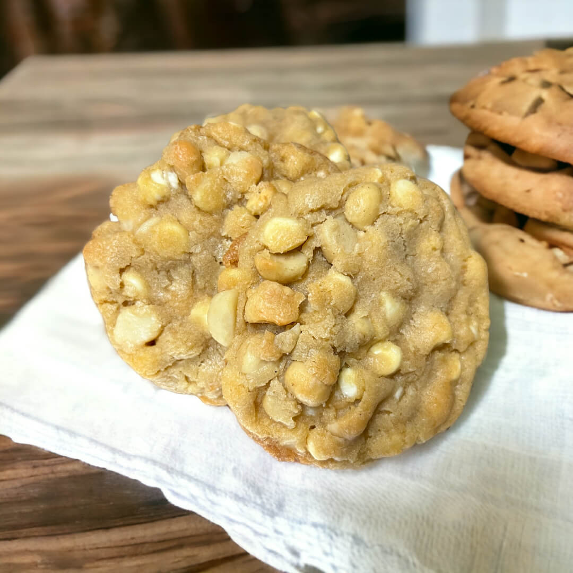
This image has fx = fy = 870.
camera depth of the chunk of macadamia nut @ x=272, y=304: 244 mm.
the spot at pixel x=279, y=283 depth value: 251 mm.
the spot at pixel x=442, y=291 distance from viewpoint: 268 mm.
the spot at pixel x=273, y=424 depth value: 249 mm.
